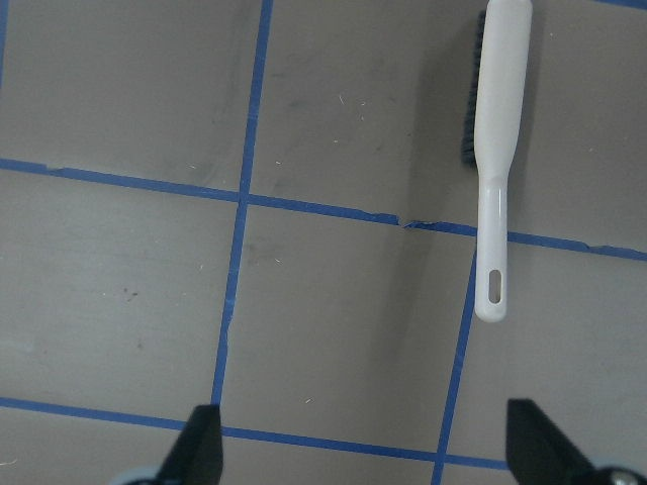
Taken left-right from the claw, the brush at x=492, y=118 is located 13 centimetres to the right.
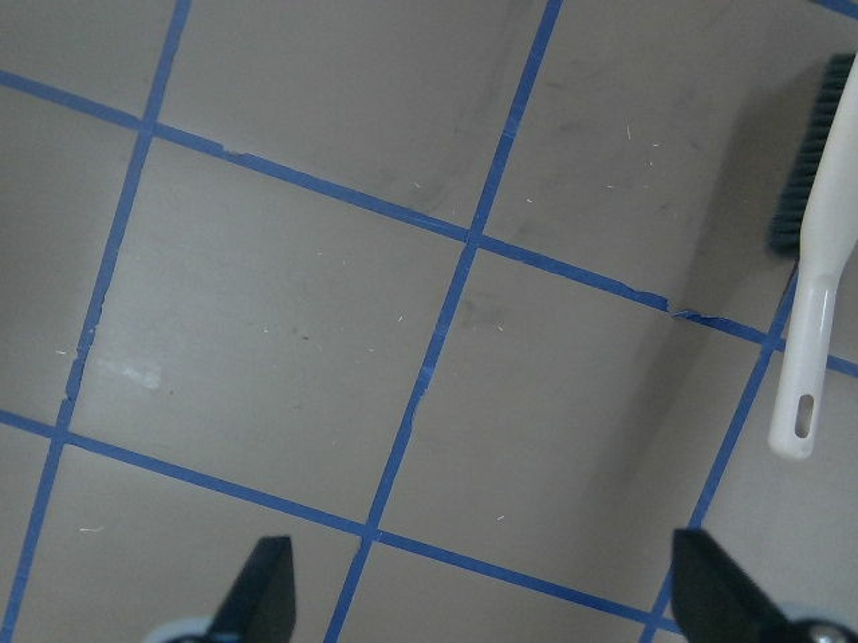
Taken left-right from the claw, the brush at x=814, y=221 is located 23 centimetres to the right.
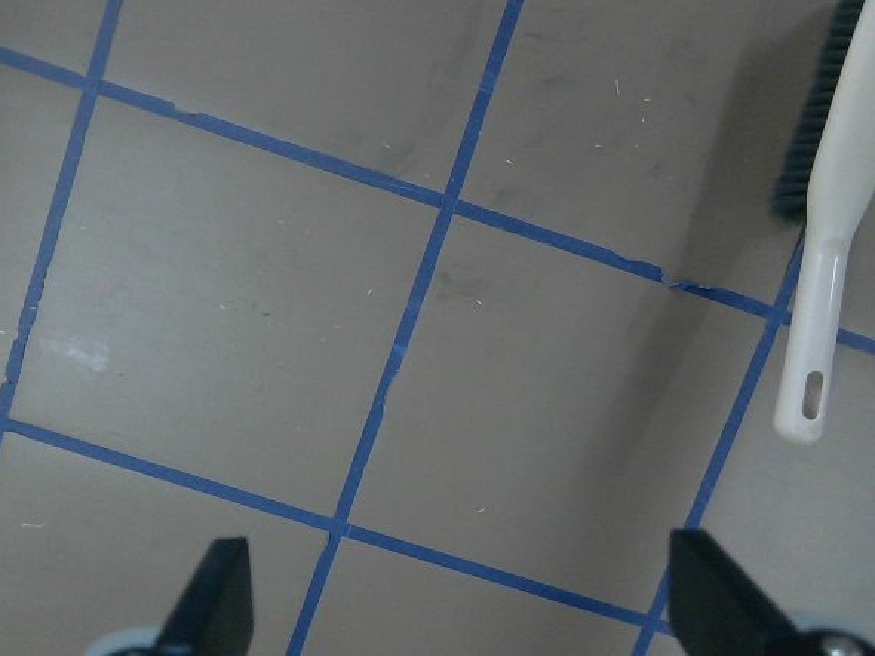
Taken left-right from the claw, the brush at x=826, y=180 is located 23 centimetres to the right.
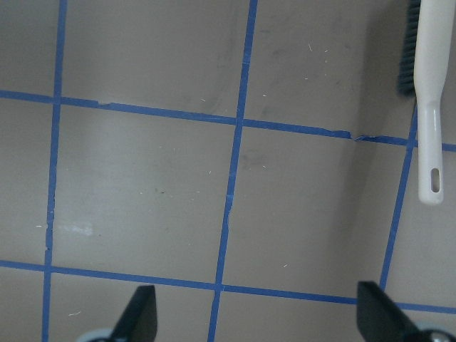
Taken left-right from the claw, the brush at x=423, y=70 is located 21 centimetres to the right.
